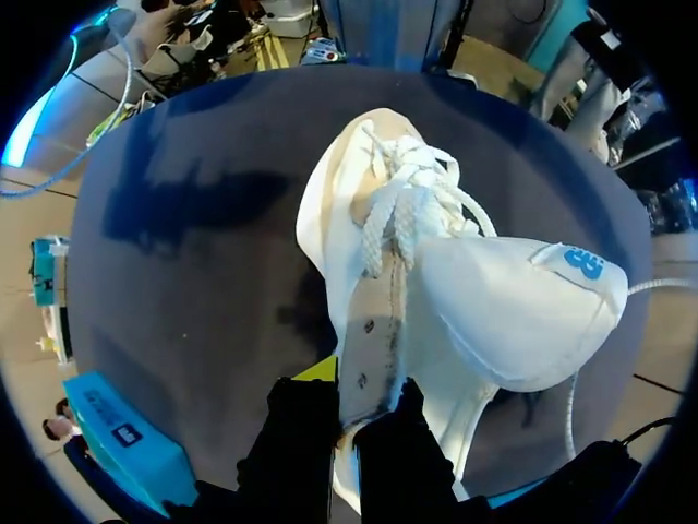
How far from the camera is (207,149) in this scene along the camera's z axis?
243 mm

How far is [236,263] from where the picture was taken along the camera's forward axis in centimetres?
23.2

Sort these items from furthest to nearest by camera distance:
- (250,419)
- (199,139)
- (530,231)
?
(199,139) > (250,419) > (530,231)

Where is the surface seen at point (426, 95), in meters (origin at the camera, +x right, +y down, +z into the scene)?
(0.100, -0.216, 0.217)

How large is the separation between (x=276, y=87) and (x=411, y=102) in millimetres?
183

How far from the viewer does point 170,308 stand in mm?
241

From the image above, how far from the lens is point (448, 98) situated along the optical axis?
21.5 centimetres

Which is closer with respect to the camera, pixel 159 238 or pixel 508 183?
pixel 508 183

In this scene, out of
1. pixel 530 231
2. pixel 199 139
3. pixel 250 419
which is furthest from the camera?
pixel 199 139

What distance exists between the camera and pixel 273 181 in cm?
23.1

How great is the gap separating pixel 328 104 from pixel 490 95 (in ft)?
0.751

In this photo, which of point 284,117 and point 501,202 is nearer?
point 501,202

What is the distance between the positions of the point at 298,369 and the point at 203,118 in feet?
1.238

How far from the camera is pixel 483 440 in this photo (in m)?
0.198

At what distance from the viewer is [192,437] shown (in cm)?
23.5

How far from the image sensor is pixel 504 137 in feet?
0.679

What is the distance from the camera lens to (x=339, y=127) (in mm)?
226

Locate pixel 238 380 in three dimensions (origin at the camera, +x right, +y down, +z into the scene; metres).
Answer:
(-0.129, 0.134, 0.229)

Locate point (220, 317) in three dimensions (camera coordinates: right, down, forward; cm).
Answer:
(-14.5, 5.7, 23.2)

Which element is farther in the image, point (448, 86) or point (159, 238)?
point (159, 238)

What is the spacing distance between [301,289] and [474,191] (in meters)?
0.210

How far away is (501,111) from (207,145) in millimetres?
406

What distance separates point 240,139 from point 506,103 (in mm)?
373
